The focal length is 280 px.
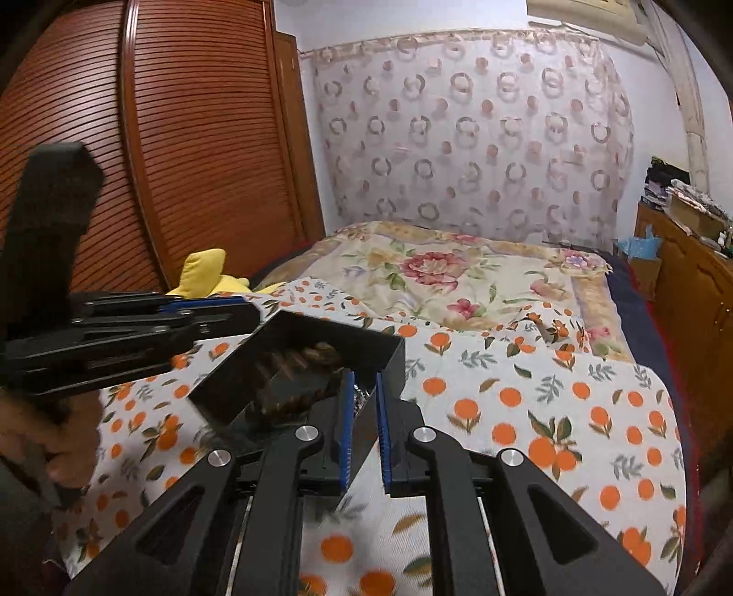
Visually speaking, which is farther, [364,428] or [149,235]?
[149,235]

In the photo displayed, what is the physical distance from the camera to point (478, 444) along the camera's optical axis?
185 millimetres

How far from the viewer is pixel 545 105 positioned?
1.147 metres

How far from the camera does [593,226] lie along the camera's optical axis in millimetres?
1384

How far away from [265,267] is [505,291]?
94.9cm

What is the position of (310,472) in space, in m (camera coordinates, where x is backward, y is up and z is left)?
(-0.067, -0.044, 0.015)

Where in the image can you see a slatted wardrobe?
[138,161]

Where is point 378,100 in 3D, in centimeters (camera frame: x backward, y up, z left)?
(-160.9, 149.2, -9.5)

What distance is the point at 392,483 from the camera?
6.6 centimetres

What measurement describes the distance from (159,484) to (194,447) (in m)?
0.055

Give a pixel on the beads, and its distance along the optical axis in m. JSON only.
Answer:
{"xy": [293, 362], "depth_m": 0.273}

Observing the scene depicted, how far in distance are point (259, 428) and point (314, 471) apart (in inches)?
6.97

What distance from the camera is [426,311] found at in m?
0.800

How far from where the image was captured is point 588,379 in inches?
8.10

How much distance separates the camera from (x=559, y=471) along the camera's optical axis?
14.5 cm

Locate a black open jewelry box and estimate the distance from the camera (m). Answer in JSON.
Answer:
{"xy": [321, 339], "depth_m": 0.254}

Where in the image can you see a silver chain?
[360, 397]

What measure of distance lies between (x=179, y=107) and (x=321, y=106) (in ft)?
4.979

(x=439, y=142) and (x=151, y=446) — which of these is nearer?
(x=151, y=446)

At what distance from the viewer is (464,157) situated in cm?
161.4
